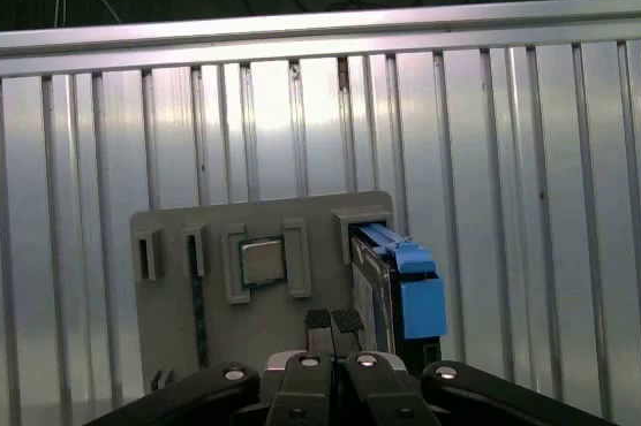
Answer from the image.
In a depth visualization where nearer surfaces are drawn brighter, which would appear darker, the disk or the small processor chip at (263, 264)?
the small processor chip

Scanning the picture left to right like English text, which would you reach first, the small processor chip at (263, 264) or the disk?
the small processor chip

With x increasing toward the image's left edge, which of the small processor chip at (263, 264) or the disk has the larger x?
the small processor chip

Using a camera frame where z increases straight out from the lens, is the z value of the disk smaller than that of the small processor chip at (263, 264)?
yes

